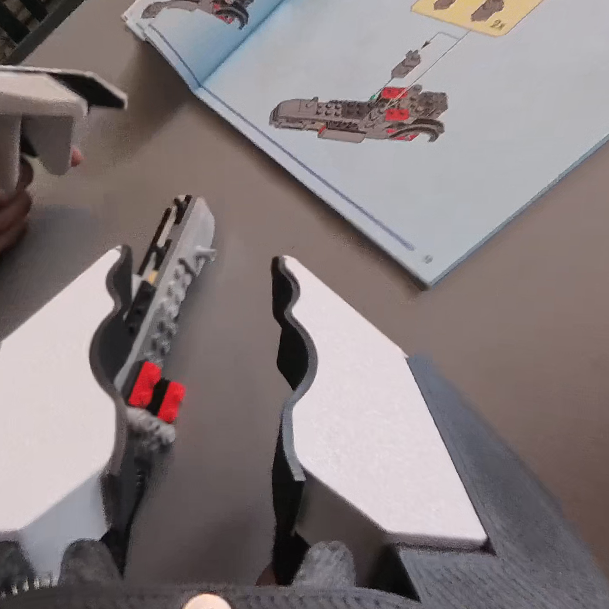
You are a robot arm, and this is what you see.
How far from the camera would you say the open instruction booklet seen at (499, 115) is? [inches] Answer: 7.5 inches.
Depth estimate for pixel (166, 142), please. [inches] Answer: 10.7 inches.
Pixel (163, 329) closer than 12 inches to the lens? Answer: Yes.
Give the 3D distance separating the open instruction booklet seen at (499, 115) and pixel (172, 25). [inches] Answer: 7.1 inches.
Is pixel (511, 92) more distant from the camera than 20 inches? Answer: No.
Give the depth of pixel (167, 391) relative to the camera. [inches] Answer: 7.0 inches.
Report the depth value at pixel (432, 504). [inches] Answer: 2.9 inches.
